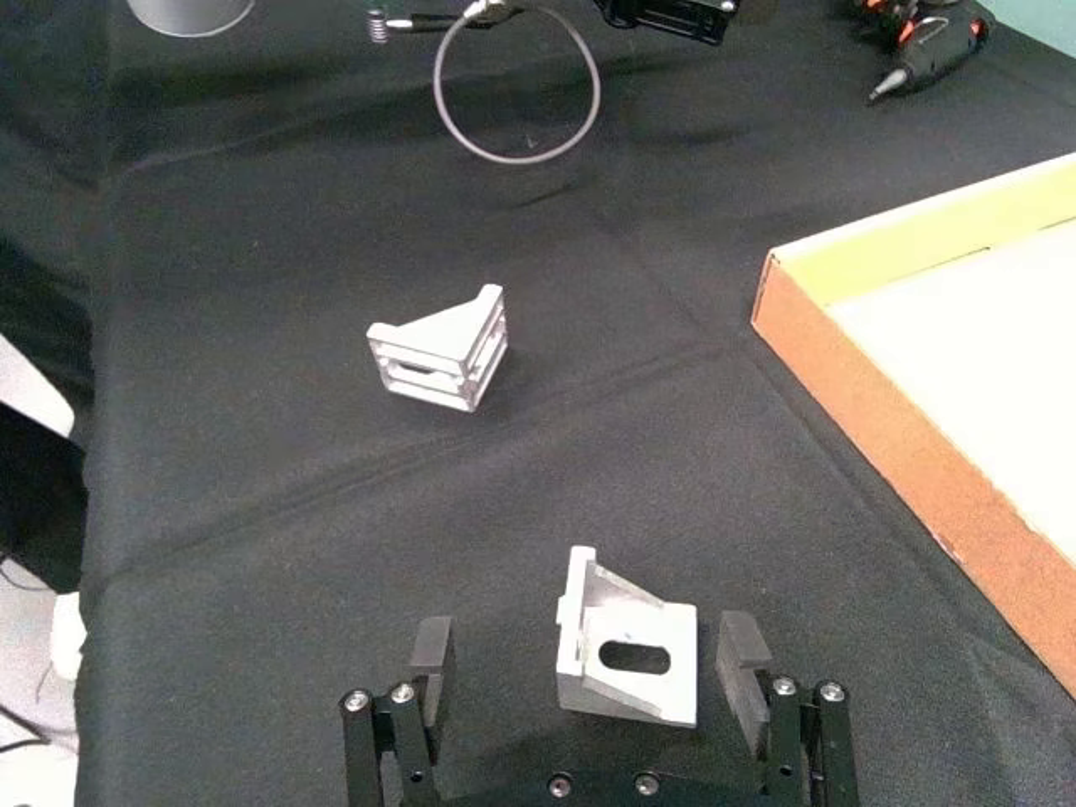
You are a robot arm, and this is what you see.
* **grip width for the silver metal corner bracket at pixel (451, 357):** 53 millimeters
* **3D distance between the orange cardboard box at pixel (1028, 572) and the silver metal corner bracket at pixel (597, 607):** 127 millimeters
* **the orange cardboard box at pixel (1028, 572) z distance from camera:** 193 millimeters
